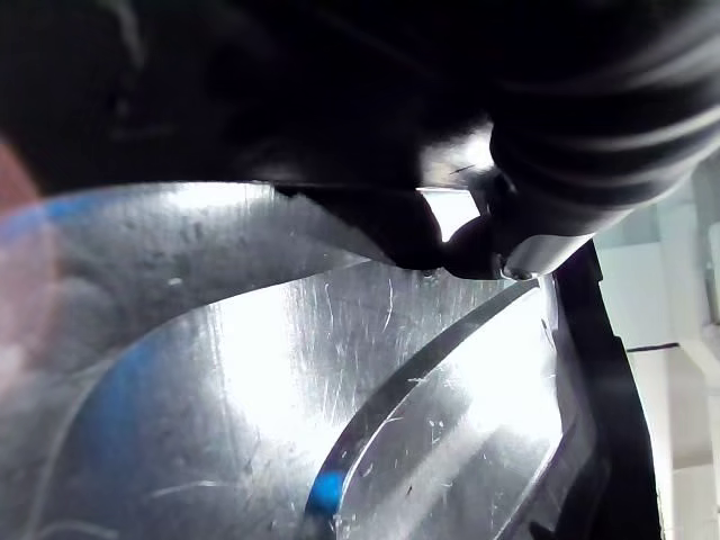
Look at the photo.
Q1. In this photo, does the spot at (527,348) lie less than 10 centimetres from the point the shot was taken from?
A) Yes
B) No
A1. B) No

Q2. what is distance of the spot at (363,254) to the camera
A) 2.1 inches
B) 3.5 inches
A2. B) 3.5 inches

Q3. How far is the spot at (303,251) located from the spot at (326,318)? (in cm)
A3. 1.8 centimetres.

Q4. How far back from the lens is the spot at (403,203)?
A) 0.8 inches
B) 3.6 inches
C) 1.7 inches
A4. B) 3.6 inches

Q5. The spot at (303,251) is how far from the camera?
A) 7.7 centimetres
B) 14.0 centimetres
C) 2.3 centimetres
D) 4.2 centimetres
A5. A) 7.7 centimetres

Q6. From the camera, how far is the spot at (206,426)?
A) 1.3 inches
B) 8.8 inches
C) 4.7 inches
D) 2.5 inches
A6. D) 2.5 inches

